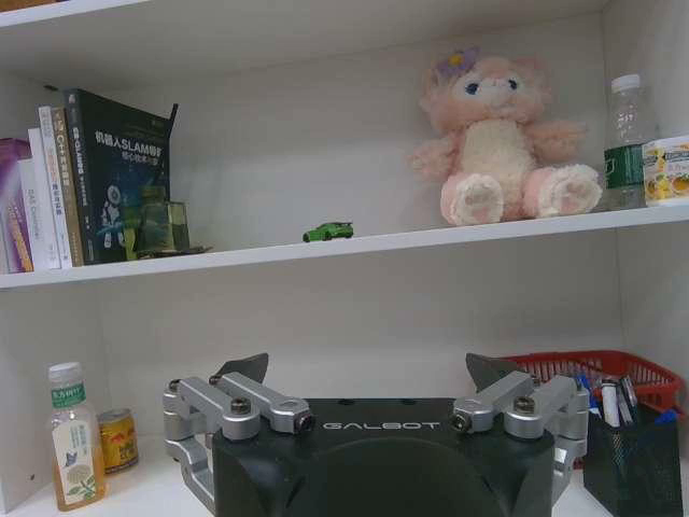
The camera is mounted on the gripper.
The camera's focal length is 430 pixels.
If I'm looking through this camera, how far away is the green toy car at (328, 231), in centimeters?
Approximately 56.0 cm.
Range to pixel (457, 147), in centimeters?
Approximately 61.2 cm.
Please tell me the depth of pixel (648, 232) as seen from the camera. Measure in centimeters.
Approximately 60.8 cm.
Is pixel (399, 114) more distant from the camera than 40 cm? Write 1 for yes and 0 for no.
1
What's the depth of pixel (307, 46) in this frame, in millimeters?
Approximately 692 mm.
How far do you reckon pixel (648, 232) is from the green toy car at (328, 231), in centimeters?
Approximately 46.3 cm.
